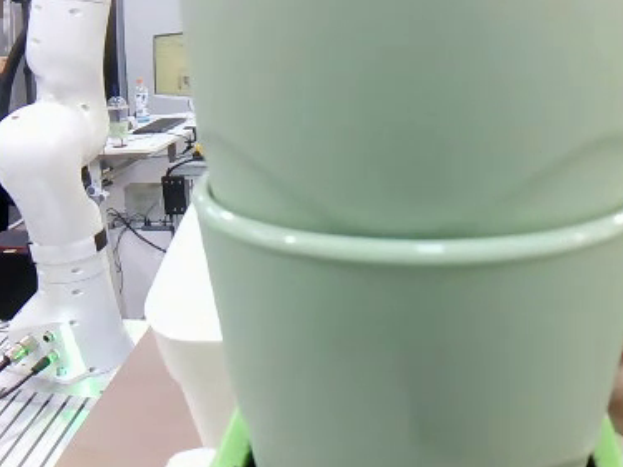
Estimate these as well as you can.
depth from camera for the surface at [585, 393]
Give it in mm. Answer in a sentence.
It's roughly 80 mm from the lens.
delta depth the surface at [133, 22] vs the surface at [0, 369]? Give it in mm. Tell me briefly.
Approximately 2587 mm.
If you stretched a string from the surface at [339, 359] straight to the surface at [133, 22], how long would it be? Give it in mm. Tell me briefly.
Somewhere around 3700 mm.
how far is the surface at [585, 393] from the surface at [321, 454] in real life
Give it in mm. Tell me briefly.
About 41 mm.
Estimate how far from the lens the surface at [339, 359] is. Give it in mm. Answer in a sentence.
It's roughly 75 mm from the lens.
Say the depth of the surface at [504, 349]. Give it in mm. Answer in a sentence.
That's 71 mm.
